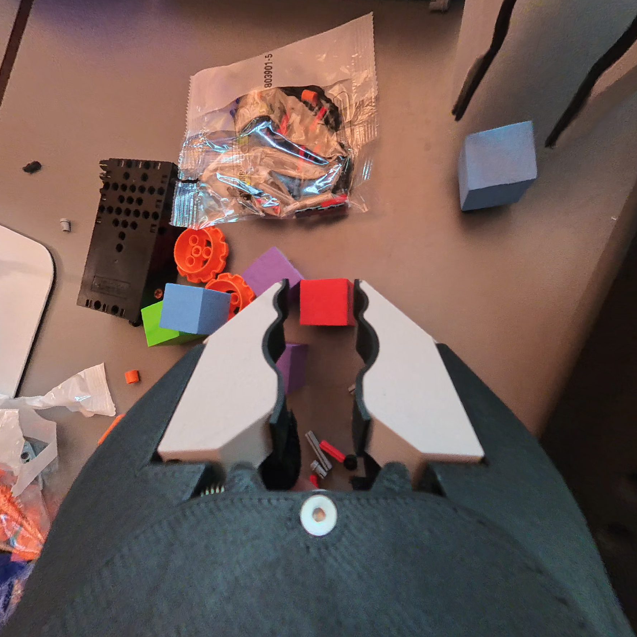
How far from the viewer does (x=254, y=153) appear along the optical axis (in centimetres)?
17.8

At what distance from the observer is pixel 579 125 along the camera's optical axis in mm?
109

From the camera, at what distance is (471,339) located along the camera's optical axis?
150 millimetres

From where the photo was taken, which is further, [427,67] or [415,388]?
[427,67]

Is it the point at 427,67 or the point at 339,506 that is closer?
the point at 339,506

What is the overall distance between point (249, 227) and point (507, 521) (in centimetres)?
18.9

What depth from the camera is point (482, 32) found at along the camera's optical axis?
0.100 meters

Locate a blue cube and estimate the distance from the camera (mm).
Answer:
(192, 312), 154 mm

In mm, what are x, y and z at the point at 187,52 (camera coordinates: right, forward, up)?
(-98, 214, 200)

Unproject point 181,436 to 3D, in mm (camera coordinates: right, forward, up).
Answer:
(-31, 66, -27)

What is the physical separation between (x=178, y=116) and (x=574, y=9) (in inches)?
9.58

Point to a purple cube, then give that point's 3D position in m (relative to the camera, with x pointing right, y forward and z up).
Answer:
(271, 269), at (-0.026, 0.160, 0.027)

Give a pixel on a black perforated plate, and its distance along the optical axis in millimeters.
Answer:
(129, 237), 191 millimeters

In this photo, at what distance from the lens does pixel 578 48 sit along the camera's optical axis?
0.140 meters

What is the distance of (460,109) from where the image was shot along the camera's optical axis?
0.402ft

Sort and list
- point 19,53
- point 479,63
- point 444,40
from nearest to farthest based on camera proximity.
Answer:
point 479,63 → point 444,40 → point 19,53

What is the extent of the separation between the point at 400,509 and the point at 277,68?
237mm

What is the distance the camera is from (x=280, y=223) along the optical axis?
7.33 inches

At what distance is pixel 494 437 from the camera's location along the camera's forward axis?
0.066 meters

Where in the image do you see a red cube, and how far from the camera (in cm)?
(325, 306), 14.8 cm

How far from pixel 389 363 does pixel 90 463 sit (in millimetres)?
74
